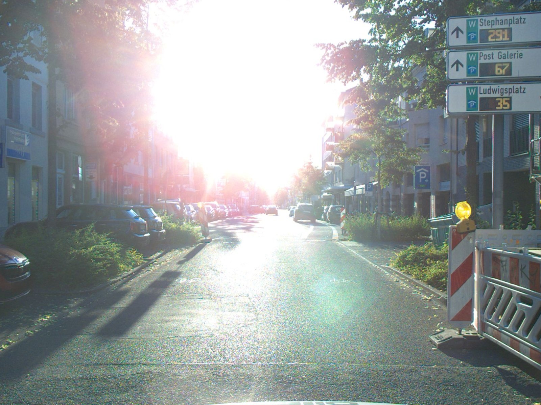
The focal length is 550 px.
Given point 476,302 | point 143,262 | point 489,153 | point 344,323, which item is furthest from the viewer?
point 489,153

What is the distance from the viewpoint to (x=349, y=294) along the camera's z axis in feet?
30.2

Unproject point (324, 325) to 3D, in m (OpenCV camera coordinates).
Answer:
(0.68, 1.47, 6.81)

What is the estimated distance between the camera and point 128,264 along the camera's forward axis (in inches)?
507

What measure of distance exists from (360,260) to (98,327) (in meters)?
9.06

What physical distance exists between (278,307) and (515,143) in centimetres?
1773

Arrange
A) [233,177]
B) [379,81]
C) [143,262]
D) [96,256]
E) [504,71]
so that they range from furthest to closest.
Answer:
[233,177], [379,81], [143,262], [96,256], [504,71]

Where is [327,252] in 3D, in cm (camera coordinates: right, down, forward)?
(178, 150, 1693)

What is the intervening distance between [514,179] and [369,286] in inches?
628

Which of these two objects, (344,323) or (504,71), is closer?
(344,323)

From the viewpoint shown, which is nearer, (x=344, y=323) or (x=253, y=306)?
(x=344, y=323)

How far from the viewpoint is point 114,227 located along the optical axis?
601 inches

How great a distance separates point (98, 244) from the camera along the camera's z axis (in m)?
11.1

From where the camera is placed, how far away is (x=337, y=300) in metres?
8.69

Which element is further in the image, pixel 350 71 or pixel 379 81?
pixel 379 81

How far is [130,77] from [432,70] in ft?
22.8

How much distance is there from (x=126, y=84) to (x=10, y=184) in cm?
1334

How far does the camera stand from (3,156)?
18.5 meters

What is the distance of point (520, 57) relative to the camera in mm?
9155

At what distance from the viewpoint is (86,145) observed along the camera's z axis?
2964 centimetres

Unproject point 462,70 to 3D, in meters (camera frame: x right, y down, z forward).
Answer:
(3.33, -2.18, 9.37)

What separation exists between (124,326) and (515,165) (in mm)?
19467

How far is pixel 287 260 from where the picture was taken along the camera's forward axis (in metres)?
14.6
